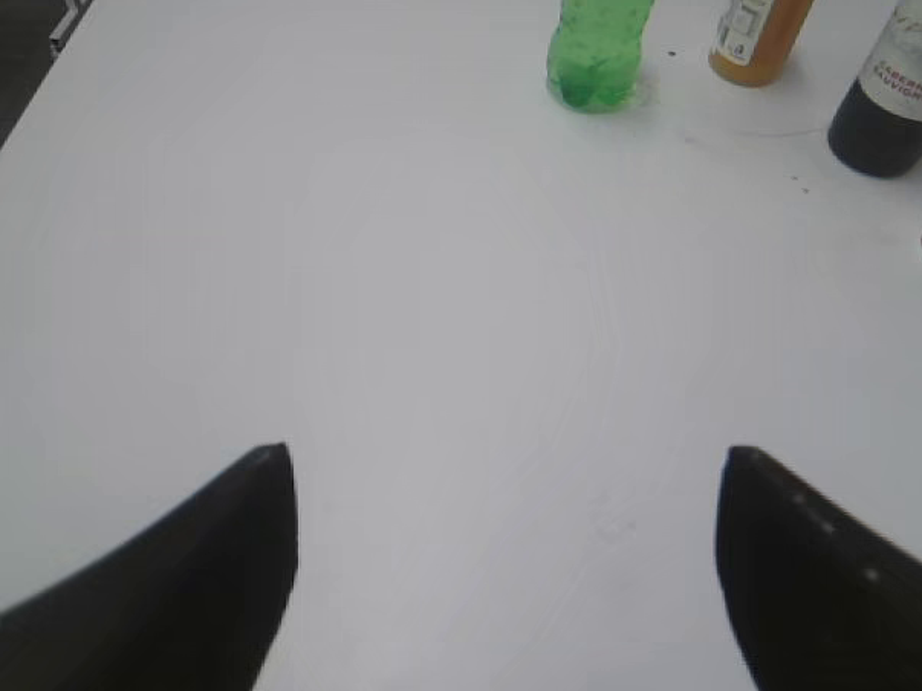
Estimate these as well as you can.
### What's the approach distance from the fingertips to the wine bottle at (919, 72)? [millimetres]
About 305 millimetres

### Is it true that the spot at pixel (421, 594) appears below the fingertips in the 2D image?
Yes

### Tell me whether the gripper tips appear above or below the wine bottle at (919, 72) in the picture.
Below

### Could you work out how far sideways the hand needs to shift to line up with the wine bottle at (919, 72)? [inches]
Right: 8.4 inches

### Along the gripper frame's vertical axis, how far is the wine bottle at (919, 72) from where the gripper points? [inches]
Up: 1.9 inches

